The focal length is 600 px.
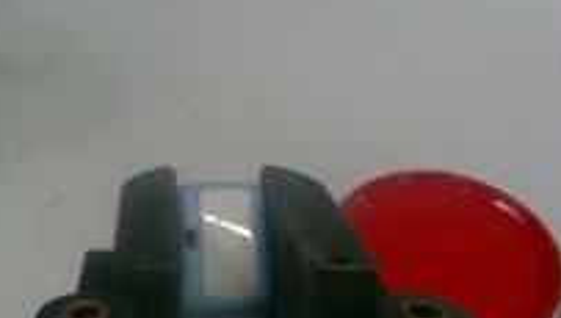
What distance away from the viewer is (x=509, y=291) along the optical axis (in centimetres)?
21.3

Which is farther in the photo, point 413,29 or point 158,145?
point 413,29

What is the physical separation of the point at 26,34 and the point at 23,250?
160 millimetres

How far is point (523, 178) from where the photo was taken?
10.59 inches

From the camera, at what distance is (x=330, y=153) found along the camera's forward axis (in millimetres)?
275

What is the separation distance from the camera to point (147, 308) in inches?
2.70

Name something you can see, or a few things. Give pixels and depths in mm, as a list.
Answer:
- small pale-blue block (219,255): 83 mm

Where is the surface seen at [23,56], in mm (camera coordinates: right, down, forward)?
(-143, -58, 318)

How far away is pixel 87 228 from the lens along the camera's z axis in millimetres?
237

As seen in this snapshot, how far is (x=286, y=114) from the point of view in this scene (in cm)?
29.2

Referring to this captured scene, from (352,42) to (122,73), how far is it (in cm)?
12.4

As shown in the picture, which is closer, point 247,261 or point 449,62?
point 247,261

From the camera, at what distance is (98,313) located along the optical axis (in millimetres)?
64

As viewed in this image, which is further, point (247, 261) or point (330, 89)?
point (330, 89)

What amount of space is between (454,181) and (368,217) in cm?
3.7

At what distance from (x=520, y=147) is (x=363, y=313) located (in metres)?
0.229

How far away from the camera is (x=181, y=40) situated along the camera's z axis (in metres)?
0.334

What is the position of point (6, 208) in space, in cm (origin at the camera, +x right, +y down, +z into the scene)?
(-11.7, 2.1, 24.1)
